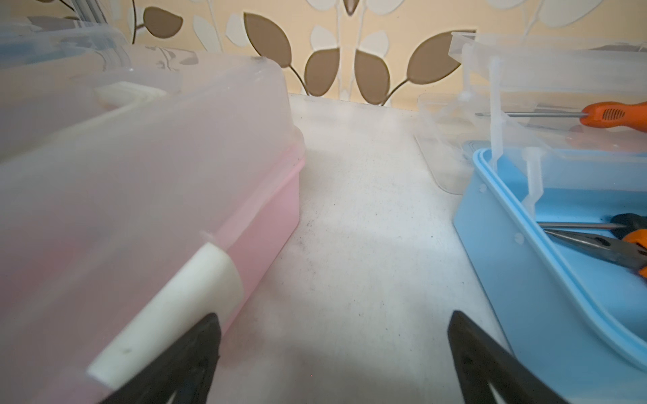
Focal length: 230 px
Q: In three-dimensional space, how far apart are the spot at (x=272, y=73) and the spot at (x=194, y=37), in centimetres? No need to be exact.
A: approx 52 centimetres
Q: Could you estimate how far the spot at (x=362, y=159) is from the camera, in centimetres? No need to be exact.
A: It's roughly 32 centimetres from the lens.
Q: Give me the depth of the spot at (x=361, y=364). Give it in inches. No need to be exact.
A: 6 inches, roughly.
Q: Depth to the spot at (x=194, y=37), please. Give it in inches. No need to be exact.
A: Approximately 20 inches.
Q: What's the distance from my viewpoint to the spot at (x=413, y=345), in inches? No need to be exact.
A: 6 inches from the camera.
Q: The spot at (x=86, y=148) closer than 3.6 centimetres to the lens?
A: No
